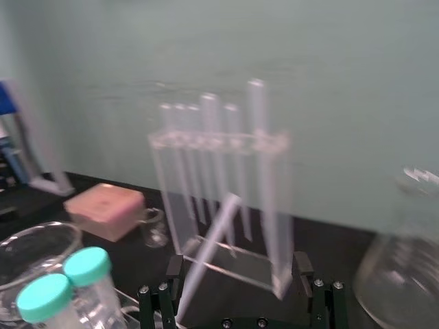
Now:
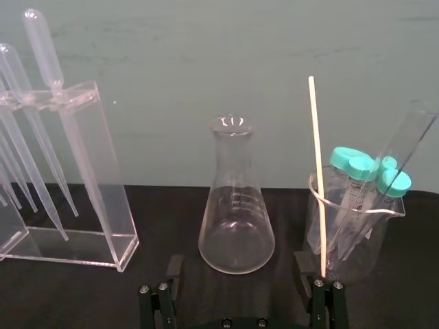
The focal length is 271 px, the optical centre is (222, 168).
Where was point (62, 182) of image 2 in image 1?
[246, 210]
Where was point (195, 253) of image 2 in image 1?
[350, 296]
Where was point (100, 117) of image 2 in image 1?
[285, 160]
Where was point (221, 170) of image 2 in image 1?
[399, 223]
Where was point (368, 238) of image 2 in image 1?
out of view
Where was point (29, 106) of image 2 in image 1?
[237, 150]
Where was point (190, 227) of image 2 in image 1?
[342, 267]
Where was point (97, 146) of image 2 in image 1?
[280, 185]
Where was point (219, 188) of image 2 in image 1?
[393, 240]
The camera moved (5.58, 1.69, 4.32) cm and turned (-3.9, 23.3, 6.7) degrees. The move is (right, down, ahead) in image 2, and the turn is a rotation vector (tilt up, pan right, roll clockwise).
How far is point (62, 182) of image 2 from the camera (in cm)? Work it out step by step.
Same point in image 1: (246, 210)
Lens distortion: small
Corrected for the turn = (246, 210) rotated by (3.9, -23.3, -6.7) degrees = (137, 196)
Disparity in x = 137 − 62 = 75 px
Pixels from centre = 137 − 222 = -85 px
Depth = (focal length × move right − pixels from centre × move ahead) ÷ disparity = (271 × 5.58 − (-85) × 4.32) ÷ 75 = (1512.18 − (-367.2)) ÷ 75 = 1879.38 ÷ 75 = 25.1 cm
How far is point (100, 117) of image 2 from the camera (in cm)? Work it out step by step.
Same point in image 1: (285, 160)
Lens distortion: small
Corrected for the turn = (285, 160) rotated by (3.9, -23.3, -6.7) degrees = (171, 141)
Disparity in x = 171 − 100 = 71 px
Pixels from centre = 171 − 222 = -51 px
Depth = (focal length × move right − pixels from centre × move ahead) ÷ disparity = (271 × 5.58 − (-51) × 4.32) ÷ 71 = (1512.18 − (-220.32)) ÷ 71 = 1732.5 ÷ 71 = 24.4 cm
